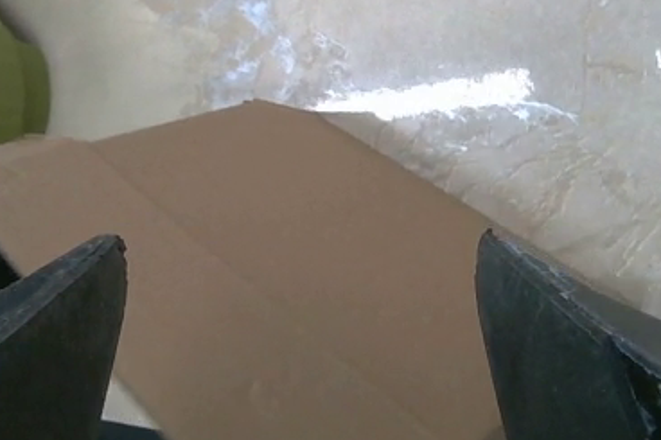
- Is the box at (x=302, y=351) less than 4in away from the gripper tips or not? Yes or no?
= yes
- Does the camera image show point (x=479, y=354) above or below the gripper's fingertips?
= below
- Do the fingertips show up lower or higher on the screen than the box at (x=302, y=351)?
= higher
